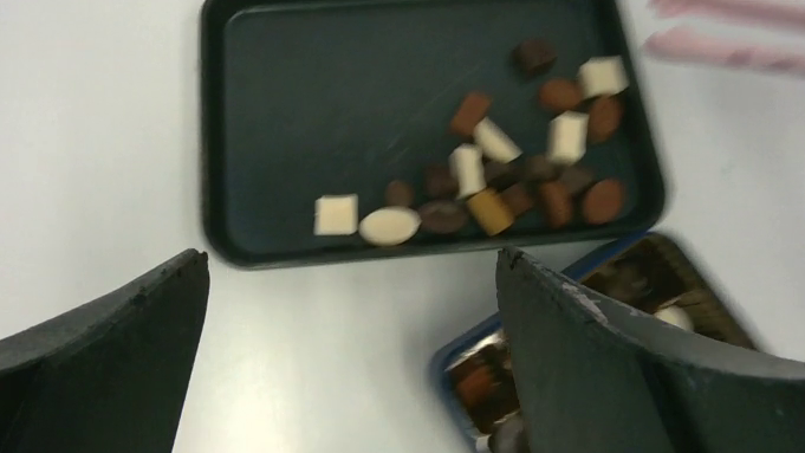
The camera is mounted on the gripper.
Does the claw lie to the right of the chocolate at (x=473, y=109) here? Answer yes or no.
=> No
Which side of the black tray at (x=348, y=56) is the chocolate at (x=473, y=109) on in the image, left or right?
=> Right
If the camera-carrying gripper advances 10 cm, do the fingertips stop short of the point even with the black tray at (x=348, y=56)? Answer yes or no.
=> Yes
Does pushing the gripper 9.3 cm ahead make its fingertips undershoot the chocolate at (x=473, y=109)? Answer yes or no.
=> Yes
